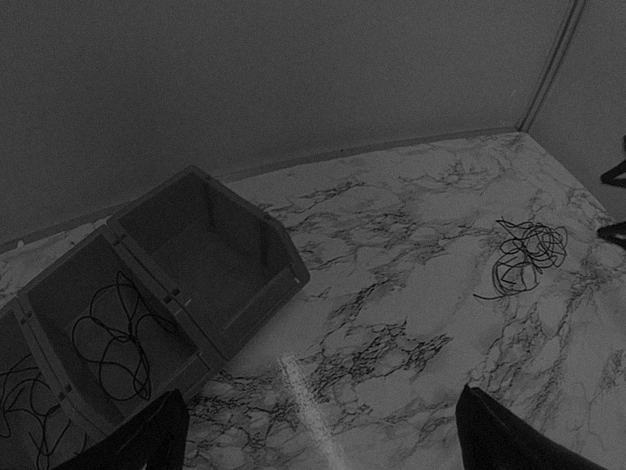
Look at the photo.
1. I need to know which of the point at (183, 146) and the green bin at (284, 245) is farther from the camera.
point at (183, 146)
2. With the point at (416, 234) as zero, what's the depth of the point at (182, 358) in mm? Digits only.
-136
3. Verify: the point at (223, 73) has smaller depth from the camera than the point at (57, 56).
no
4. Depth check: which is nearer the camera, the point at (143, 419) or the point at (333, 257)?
point at (143, 419)
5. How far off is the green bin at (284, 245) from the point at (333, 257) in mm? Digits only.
92
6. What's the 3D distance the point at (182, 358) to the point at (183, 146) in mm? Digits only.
278
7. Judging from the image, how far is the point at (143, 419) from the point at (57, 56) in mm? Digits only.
388
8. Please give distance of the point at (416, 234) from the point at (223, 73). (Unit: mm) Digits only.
323
